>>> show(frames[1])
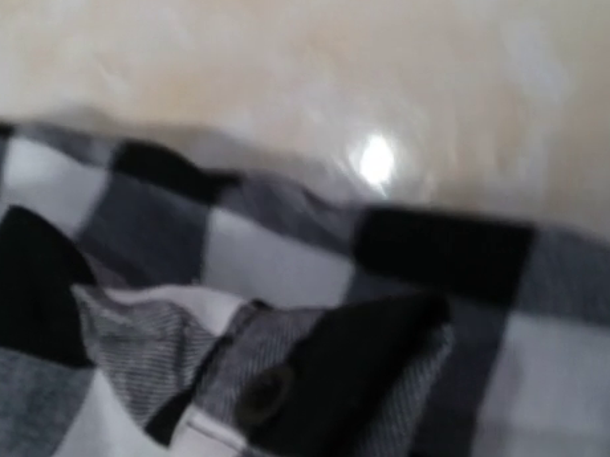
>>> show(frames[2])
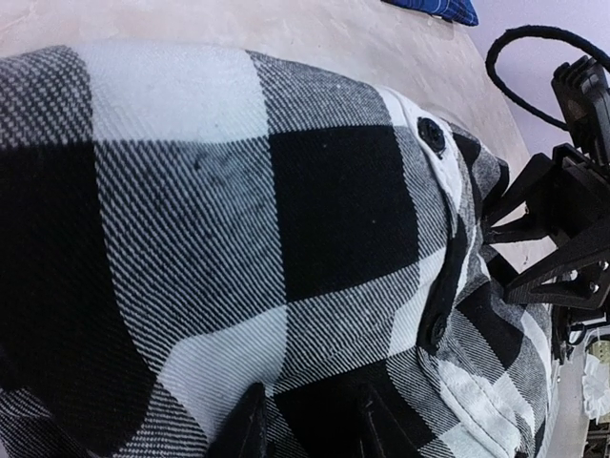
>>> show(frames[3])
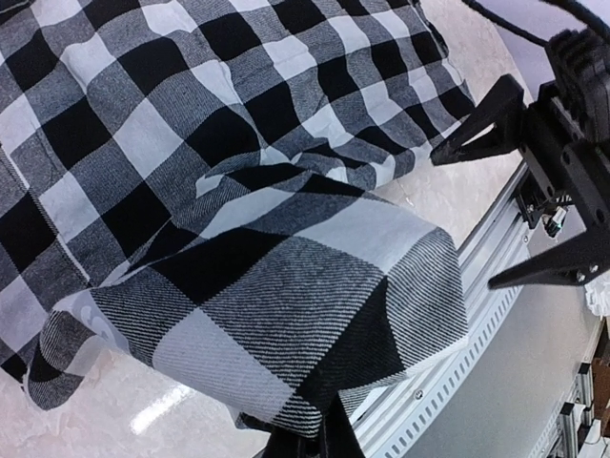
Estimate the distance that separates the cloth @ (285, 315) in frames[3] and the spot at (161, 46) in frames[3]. 22.9 cm
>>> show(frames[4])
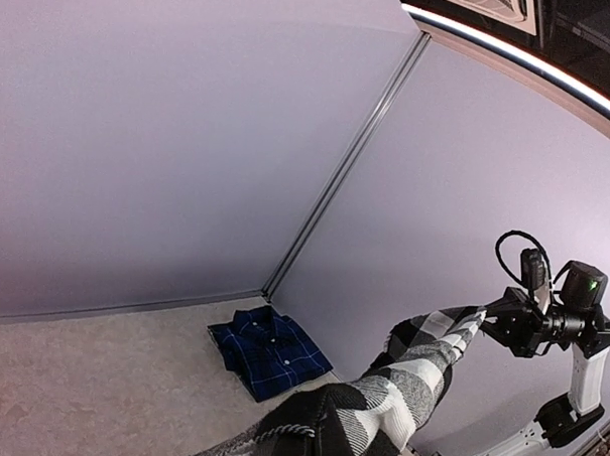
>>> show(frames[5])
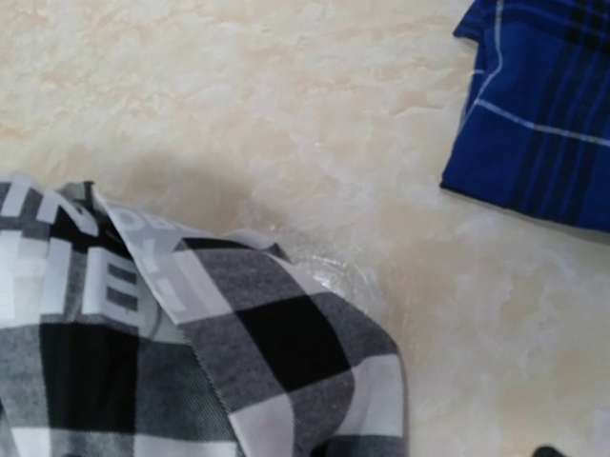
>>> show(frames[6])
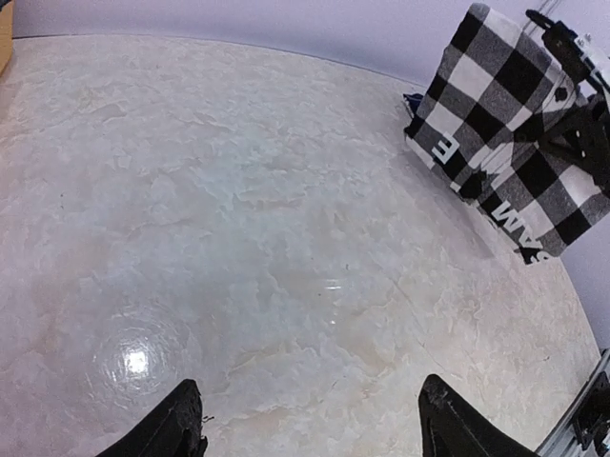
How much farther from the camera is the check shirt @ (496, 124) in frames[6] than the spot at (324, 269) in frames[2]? 23.8 cm
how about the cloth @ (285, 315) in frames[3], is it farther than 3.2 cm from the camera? Yes
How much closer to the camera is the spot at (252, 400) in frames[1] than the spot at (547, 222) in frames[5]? 11.2 cm
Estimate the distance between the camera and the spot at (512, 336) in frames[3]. 38.9 cm
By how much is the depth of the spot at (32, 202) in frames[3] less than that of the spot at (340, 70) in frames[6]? 39.4 cm
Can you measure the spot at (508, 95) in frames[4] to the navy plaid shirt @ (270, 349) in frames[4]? 88.7 cm
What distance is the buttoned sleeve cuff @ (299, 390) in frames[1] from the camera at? 10.6 cm
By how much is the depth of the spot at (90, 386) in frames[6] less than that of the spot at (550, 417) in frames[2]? 10.4 cm
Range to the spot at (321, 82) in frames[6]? 51.2 cm
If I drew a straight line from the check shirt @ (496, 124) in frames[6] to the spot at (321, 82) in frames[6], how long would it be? 29.4 cm
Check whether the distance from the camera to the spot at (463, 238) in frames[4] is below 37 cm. No
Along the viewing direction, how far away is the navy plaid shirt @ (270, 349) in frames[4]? 85.4 cm
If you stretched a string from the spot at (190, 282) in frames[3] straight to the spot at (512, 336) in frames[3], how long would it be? 45.6 cm
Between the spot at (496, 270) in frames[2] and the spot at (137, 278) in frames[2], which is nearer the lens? The spot at (137, 278) in frames[2]
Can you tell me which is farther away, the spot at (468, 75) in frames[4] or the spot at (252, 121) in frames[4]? The spot at (468, 75) in frames[4]
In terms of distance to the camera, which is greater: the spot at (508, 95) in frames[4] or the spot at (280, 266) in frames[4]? The spot at (280, 266) in frames[4]
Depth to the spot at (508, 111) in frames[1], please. 16.8 cm
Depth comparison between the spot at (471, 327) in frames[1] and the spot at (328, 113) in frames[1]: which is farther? The spot at (328, 113) in frames[1]
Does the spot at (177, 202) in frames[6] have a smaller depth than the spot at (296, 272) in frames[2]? No
